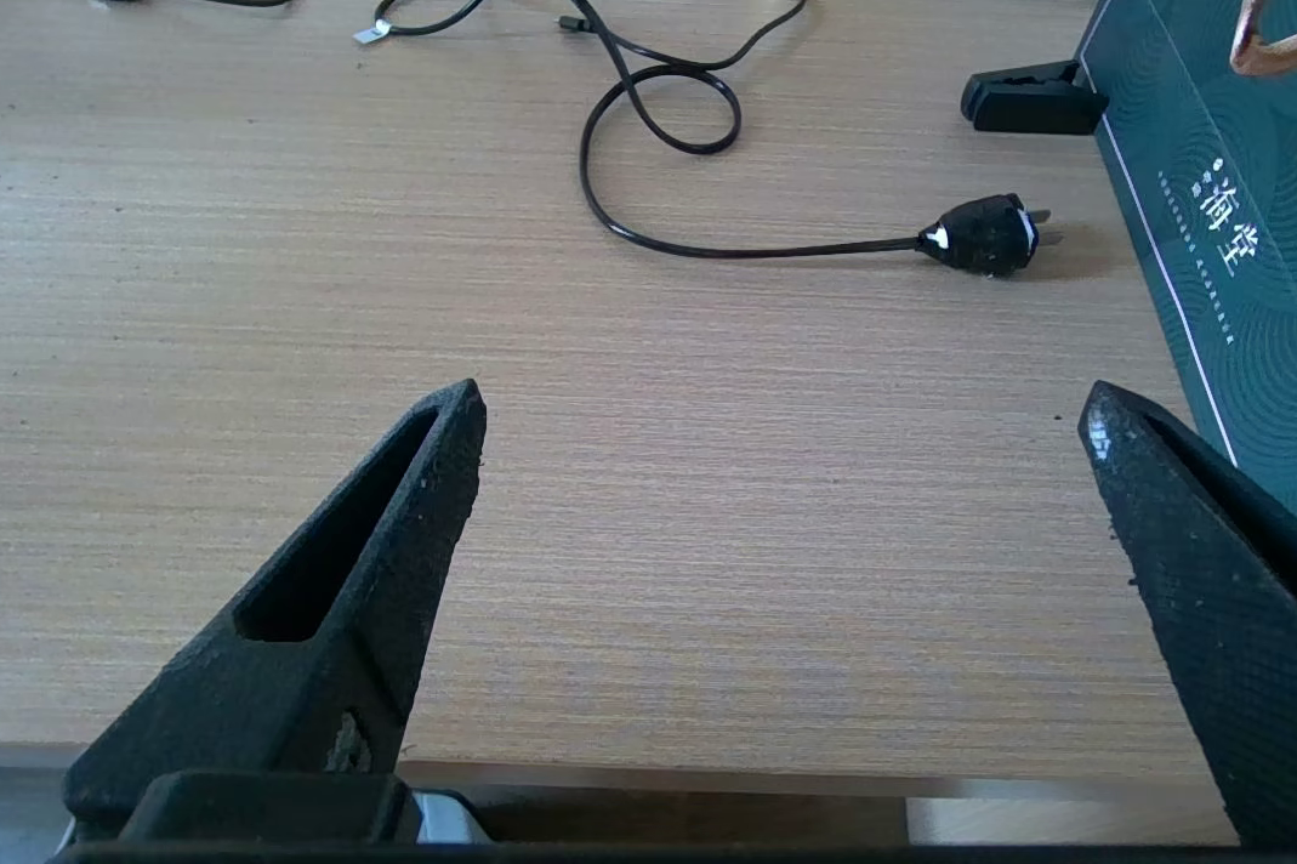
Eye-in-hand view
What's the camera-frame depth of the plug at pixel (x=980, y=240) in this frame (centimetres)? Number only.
34.6
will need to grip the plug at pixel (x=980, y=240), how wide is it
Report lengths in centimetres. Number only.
3.6
